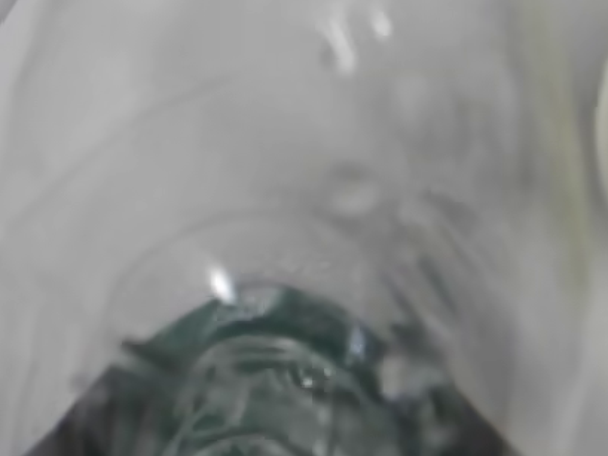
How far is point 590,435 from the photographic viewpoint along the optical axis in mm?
221

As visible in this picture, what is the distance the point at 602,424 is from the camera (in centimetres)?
22.0

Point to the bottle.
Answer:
[280,167]

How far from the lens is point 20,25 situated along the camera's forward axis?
0.39 meters

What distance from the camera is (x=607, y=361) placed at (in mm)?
223

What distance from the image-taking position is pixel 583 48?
0.24 metres
